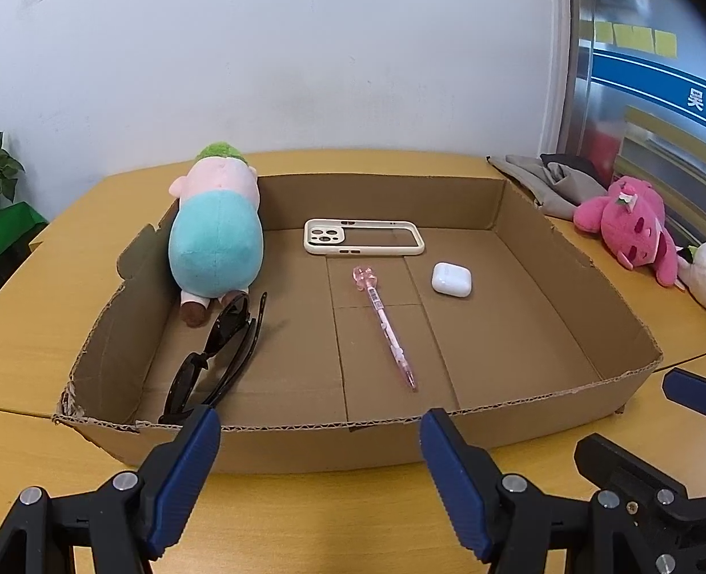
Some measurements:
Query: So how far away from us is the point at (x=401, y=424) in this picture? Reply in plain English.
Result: The distance from the camera to the point at (x=401, y=424) is 16.0 centimetres.
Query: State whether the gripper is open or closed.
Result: The gripper is open.
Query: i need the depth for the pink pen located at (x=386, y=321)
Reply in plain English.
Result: From the lens, the pink pen located at (x=386, y=321) is about 31.8 centimetres away.
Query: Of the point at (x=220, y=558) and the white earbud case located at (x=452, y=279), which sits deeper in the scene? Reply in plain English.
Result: Between the point at (x=220, y=558) and the white earbud case located at (x=452, y=279), the more distant from the lens is the white earbud case located at (x=452, y=279).
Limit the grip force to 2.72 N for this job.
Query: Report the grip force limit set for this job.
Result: 2.72 N
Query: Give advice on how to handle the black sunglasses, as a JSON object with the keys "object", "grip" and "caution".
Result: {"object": "black sunglasses", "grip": "gentle pinch on the frame", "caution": "avoid scratching the lenses or bending the arms"}
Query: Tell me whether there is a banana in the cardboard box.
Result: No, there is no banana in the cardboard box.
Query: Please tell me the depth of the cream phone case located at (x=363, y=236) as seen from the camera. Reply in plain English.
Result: The cream phone case located at (x=363, y=236) lies at roughly 45.4 centimetres from the camera.
